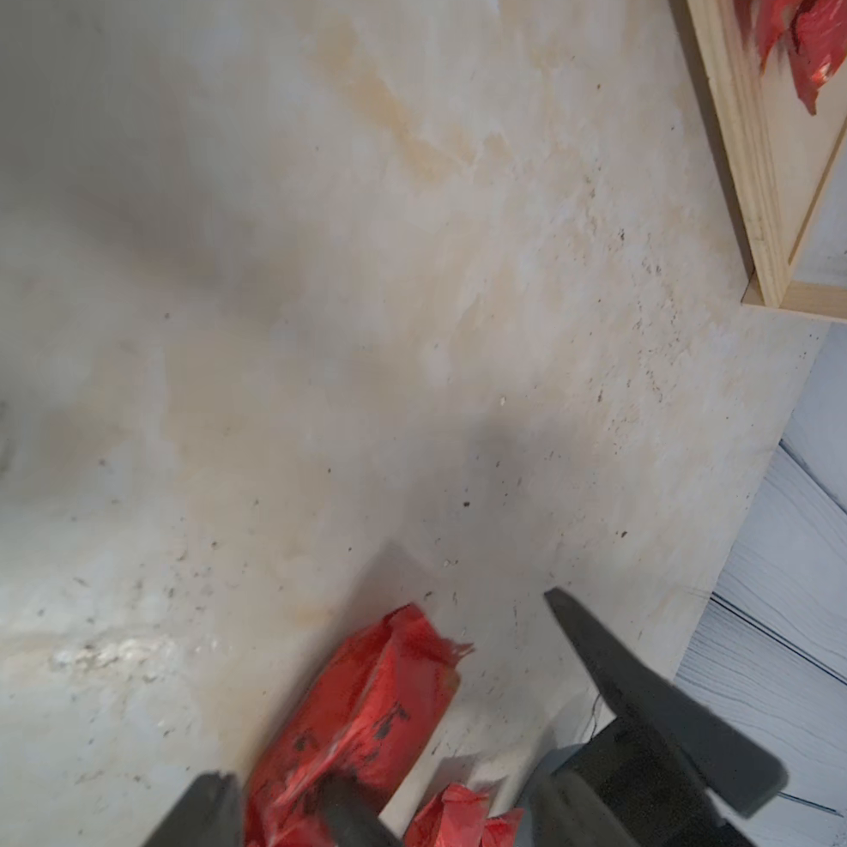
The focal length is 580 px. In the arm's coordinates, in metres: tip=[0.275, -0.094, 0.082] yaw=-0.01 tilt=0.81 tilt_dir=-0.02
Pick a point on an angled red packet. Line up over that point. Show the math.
Angled red packet: pixel (360, 728)
Spot straight below the gripper: (160, 590)
Gap right in the picture: about 0.043 m
Gap up in the picture: about -0.063 m
Picture right, in the arm's axes = (cos(yaw), sin(yaw)) = (cos(-0.01), sin(-0.01)) = (1.000, -0.010)
Picture up, in the arm's axes = (-sin(yaw), cos(yaw)) = (0.010, 1.000)
Move = gap right * picture right + gap up * picture up = 0.043 * (1.000, -0.010) + (-0.063) * (0.010, 1.000) = (0.042, -0.063) m
New position = tip + move = (0.275, -0.094) + (0.042, -0.063) = (0.317, -0.157) m
Distance to move = sqrt(0.042^2 + (-0.063)^2) = 0.076 m
Lined up before the move (within 0.02 m)? 0.076 >= 0.02, so no
